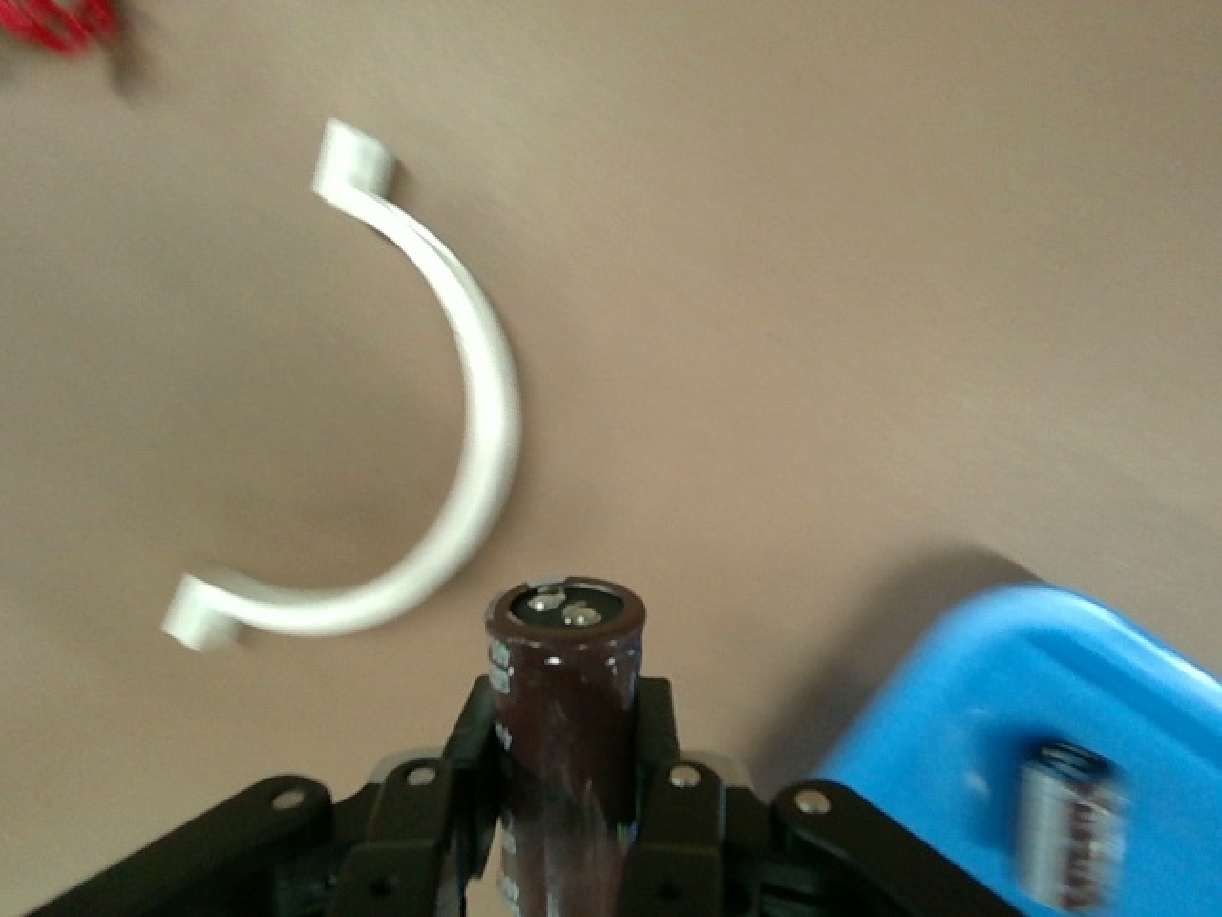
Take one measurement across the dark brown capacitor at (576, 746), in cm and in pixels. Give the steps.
True size ≈ 2.4 cm
Edge pixels: (503, 746), (634, 746)
Size in pixels = 634 - 503 = 131 px
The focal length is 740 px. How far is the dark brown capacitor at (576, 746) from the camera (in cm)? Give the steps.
Distance from the camera = focal length * true size / size in pixels = 740 * 2.4 / 131 = 13.6 cm
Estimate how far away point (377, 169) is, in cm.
25.9
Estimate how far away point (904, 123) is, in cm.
24.5
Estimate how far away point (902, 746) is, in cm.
23.7
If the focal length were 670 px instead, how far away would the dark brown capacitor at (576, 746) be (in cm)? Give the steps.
Distance from the camera = focal length * true size / size in pixels = 670 * 2.4 / 131 = 12.3 cm
